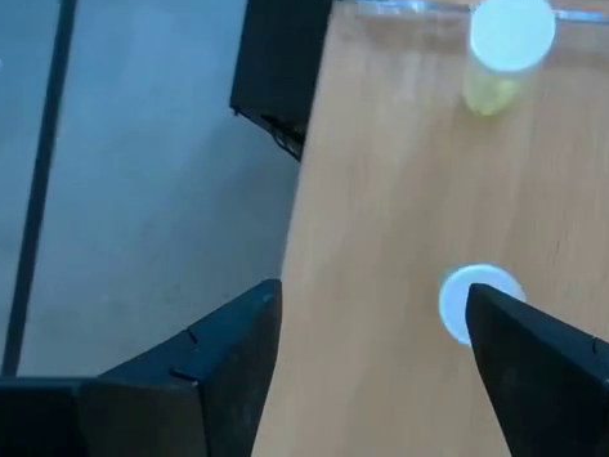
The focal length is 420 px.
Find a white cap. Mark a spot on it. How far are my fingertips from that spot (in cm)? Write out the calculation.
Where the fingertips would meet: pixel (377, 302), depth: about 11.0 cm
White cap: pixel (513, 17), depth: about 13.4 cm
Ahead = object depth - fingertip depth = 13.4 - 11.0 = 2.4 cm
Right of the fingertips: about 4.7 cm
Down from the fingertips: about -8.8 cm
Distance = sqrt(ahead^2 + right^2 + down^2) = sqrt(2.4^2 + 4.7^2 + (-8.8)^2) = 10.3 cm
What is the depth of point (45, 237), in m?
1.397
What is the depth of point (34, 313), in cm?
139.4
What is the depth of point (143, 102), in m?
1.331
